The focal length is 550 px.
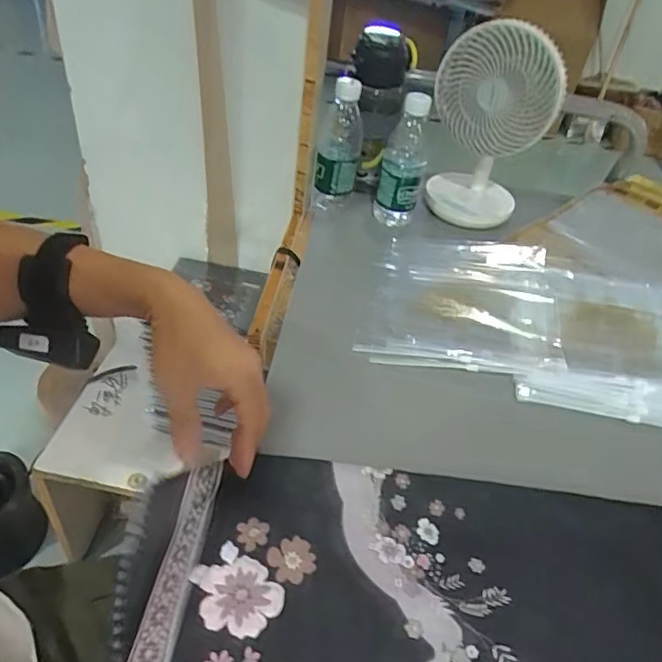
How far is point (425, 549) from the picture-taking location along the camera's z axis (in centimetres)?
43.1

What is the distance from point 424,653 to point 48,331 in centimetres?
35.9

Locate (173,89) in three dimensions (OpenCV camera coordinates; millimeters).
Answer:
(-217, -333, 754)

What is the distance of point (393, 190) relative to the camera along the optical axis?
748 millimetres

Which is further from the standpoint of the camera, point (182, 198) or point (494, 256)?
point (182, 198)

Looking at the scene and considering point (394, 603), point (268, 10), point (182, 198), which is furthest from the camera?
point (182, 198)

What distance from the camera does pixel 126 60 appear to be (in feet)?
2.507

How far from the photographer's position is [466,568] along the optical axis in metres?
0.419

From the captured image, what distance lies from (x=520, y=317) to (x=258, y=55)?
44.5 centimetres

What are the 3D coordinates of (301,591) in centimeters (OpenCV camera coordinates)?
(-2.2, 19.2, 40.3)

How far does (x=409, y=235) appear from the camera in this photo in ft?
2.418

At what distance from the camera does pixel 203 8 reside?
2.128ft

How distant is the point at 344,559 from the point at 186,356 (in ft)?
0.651

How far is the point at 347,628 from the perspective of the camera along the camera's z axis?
0.382 m

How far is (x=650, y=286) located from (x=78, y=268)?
2.134ft

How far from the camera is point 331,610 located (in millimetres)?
392

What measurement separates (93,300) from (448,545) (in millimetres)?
340

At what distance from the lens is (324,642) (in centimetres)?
37.6

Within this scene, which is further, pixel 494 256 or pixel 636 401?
pixel 494 256

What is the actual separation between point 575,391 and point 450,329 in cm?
14.4

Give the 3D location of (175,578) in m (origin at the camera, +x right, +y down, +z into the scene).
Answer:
(-0.115, 0.183, 0.405)

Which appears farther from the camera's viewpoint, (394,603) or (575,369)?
(575,369)

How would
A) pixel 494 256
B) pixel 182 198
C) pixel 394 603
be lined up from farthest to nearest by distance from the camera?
pixel 182 198
pixel 494 256
pixel 394 603
